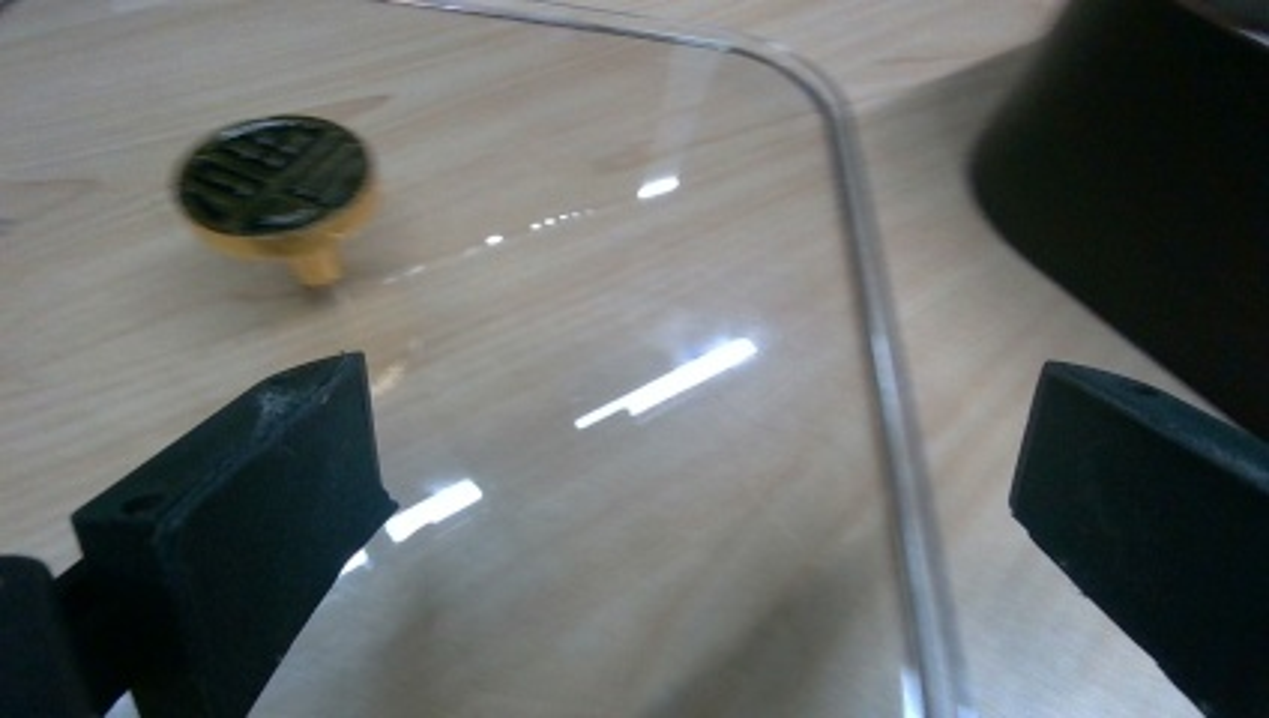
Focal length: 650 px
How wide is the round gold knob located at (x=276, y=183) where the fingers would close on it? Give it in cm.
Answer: Approximately 3.2 centimeters.
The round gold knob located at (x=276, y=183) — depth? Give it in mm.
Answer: Approximately 112 millimeters.
